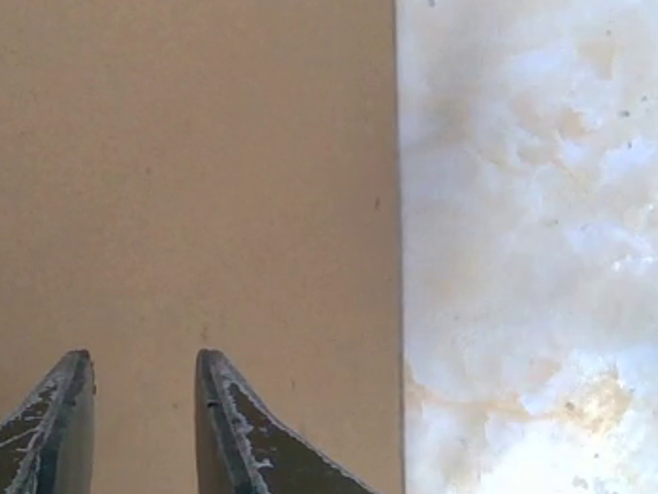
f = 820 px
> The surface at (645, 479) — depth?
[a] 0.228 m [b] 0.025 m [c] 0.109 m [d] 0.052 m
a
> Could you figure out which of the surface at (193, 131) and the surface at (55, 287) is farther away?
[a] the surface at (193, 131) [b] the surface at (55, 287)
a
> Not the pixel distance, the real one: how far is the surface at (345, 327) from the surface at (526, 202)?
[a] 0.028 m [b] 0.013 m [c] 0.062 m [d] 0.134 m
c
